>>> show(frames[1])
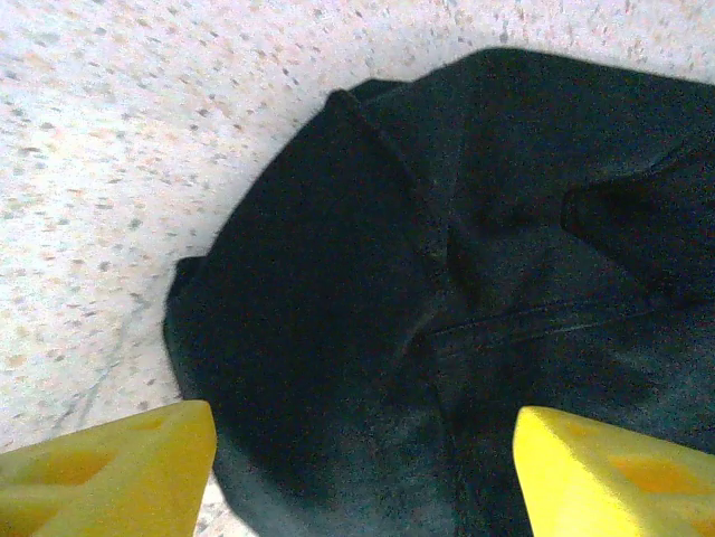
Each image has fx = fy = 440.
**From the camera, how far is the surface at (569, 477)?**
The camera is separated from the surface at (569, 477) by 71 millimetres.

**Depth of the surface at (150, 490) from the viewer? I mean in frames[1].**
The picture puts the surface at (150, 490) at a depth of 68 millimetres.

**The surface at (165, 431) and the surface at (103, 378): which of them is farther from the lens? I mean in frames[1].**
Of the surface at (165, 431) and the surface at (103, 378), the one farther from the camera is the surface at (103, 378).

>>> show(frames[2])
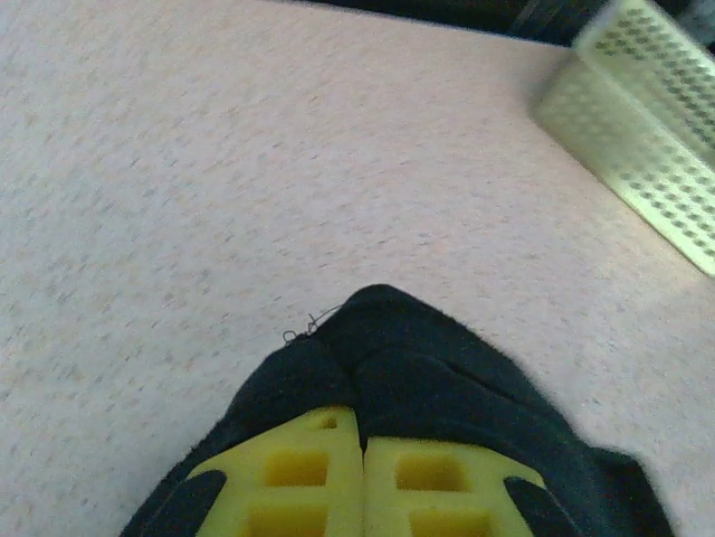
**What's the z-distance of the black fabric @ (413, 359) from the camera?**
The distance from the camera to the black fabric @ (413, 359) is 91 millimetres.

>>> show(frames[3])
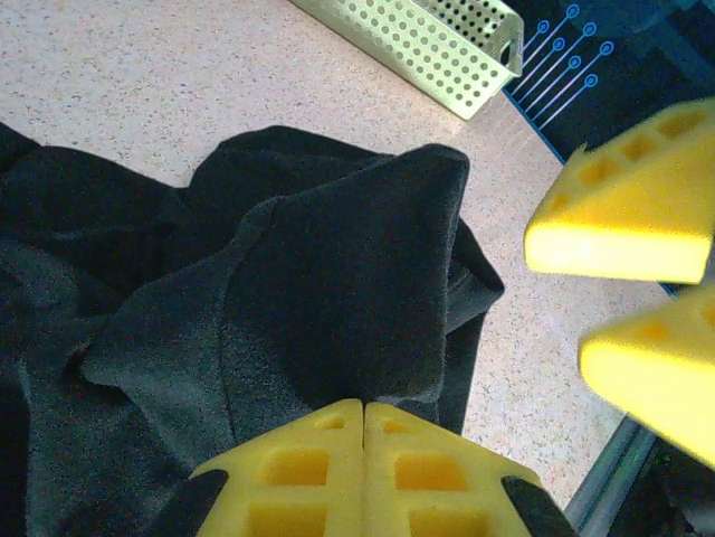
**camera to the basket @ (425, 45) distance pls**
The range from the camera to the basket @ (425, 45) is 502 millimetres.

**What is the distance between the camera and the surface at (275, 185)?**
Judging by eye, the surface at (275, 185) is 296 millimetres from the camera.

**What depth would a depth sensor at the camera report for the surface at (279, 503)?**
From the viewpoint of this photo, the surface at (279, 503) is 58 millimetres away.

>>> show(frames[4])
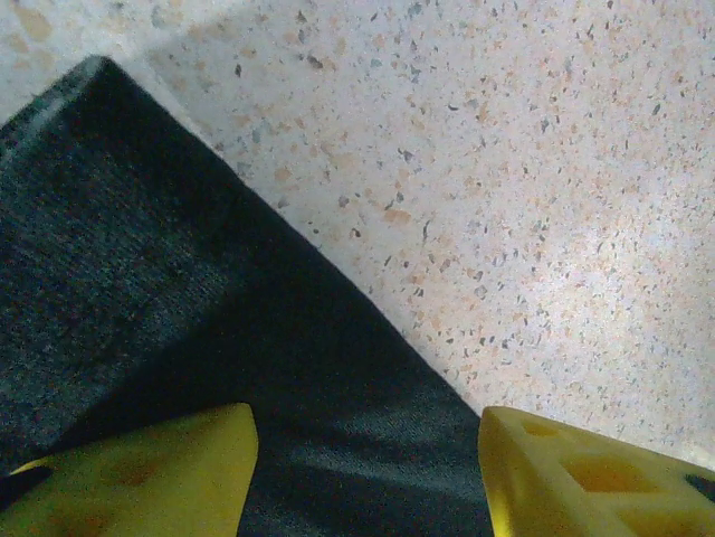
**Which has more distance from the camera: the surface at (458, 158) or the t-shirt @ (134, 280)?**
In terms of distance to the camera, between the t-shirt @ (134, 280) and the surface at (458, 158) the larger belongs to the surface at (458, 158).

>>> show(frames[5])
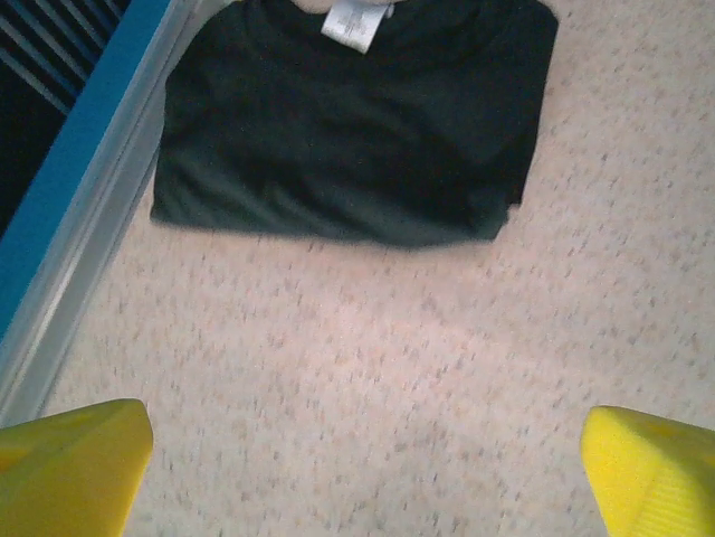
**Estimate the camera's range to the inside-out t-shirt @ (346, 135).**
From where the picture was taken, the inside-out t-shirt @ (346, 135) is about 257 millimetres away.

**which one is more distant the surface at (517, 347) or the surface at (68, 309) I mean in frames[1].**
In terms of distance to the camera, between the surface at (517, 347) and the surface at (68, 309) the larger belongs to the surface at (517, 347).

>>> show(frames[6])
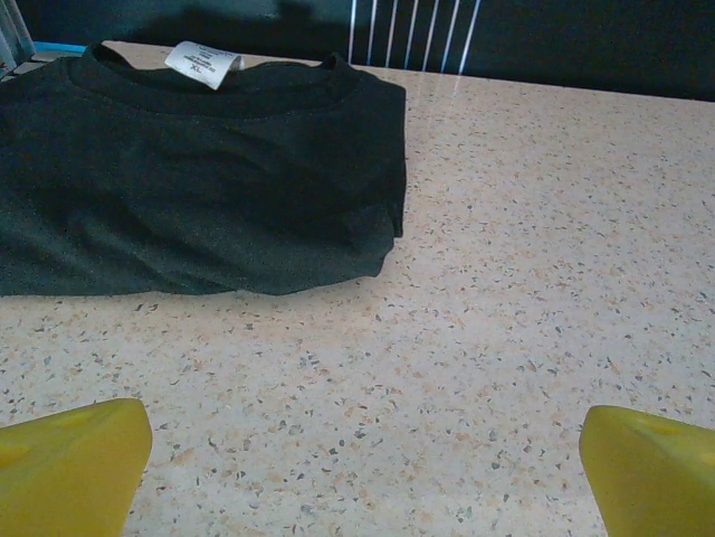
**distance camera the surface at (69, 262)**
Along the camera's viewing axis, the surface at (69, 262) is 184 millimetres out.

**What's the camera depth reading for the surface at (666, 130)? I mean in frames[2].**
The surface at (666, 130) lies at roughly 397 millimetres from the camera.

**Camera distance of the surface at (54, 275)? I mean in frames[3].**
The z-distance from the camera to the surface at (54, 275) is 205 millimetres.

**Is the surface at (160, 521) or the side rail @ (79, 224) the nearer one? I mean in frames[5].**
Of the surface at (160, 521) and the side rail @ (79, 224), nearest the camera position is the surface at (160, 521).

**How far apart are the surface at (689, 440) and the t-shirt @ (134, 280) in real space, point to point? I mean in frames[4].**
The straight-line distance between the surface at (689, 440) and the t-shirt @ (134, 280) is 349 millimetres.

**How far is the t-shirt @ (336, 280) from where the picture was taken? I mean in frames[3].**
The t-shirt @ (336, 280) is at a depth of 126 millimetres.

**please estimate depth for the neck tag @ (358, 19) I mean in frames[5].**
Measured from the camera, the neck tag @ (358, 19) is 258 millimetres away.

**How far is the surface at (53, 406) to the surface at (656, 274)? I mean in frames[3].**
The straight-line distance between the surface at (53, 406) and the surface at (656, 274) is 235 millimetres.

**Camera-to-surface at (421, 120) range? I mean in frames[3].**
The surface at (421, 120) appears at a camera distance of 515 millimetres.

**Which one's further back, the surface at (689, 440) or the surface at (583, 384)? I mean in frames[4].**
Seen from the camera, of the surface at (689, 440) and the surface at (583, 384) the further one is the surface at (689, 440).

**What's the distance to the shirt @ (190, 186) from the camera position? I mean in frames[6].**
The picture puts the shirt @ (190, 186) at a depth of 201 millimetres.

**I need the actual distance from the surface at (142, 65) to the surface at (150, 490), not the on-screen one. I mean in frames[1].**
The surface at (142, 65) and the surface at (150, 490) are 150 millimetres apart.

